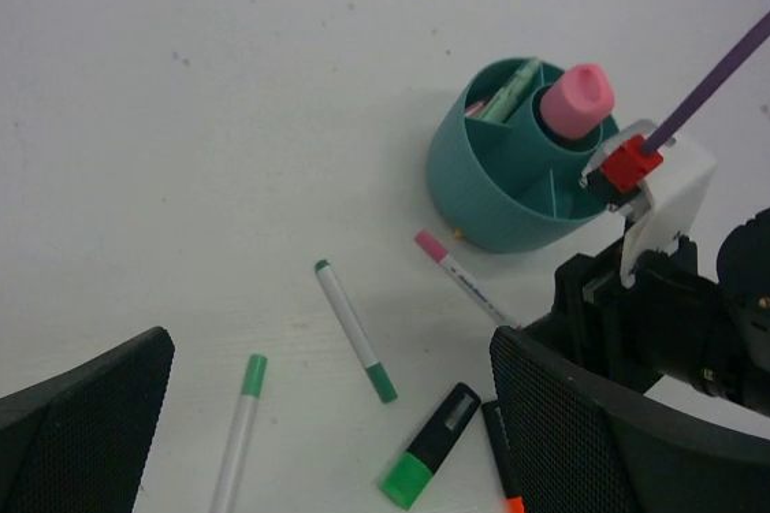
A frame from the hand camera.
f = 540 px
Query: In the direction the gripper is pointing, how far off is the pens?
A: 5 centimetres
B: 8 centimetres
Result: B
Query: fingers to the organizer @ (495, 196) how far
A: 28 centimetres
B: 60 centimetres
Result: A
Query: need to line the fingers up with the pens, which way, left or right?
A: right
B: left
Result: B
